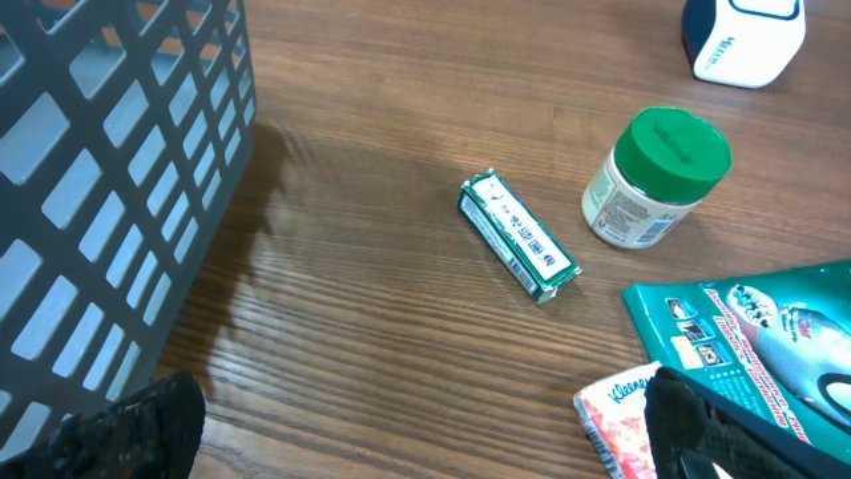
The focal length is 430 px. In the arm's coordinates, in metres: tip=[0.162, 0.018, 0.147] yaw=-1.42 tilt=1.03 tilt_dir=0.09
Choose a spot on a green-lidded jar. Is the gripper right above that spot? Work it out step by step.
Green-lidded jar: pixel (669, 161)
Where the gripper would land: (394, 466)
Gap right in the image ≈ 0.156 m
Gap up in the image ≈ 0.160 m
Image right, in the arm's axes = (cos(yaw), sin(yaw)) = (cos(-1.42), sin(-1.42)) = (0.150, -0.989)
Image up, in the arm's axes = (-sin(yaw), cos(yaw)) = (0.989, 0.150)
Move = gap right · image right + gap up · image up = 0.156 · (0.150, -0.989) + 0.160 · (0.989, 0.150) = (0.182, -0.130) m
Target = tip + move = (0.162, 0.018) + (0.182, -0.130) = (0.344, -0.112) m
Distance to move = √(0.182² + (-0.130)²) = 0.224 m
Lined up (within 0.02 m)? 0.224 ≥ 0.02, so no
